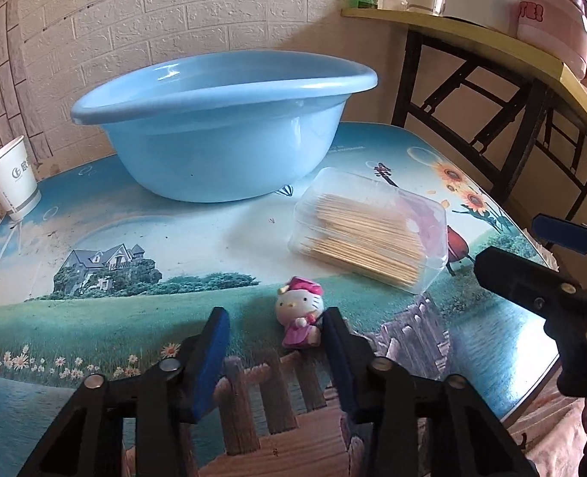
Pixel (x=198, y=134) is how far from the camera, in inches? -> about 5.0 inches
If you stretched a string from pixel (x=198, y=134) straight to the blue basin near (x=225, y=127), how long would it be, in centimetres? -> about 1.6 centimetres
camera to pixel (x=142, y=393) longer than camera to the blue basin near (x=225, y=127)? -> no
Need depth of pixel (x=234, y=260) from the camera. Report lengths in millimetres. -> about 156 millimetres
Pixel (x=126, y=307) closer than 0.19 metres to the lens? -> yes
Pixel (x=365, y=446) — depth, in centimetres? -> about 8.5 centimetres
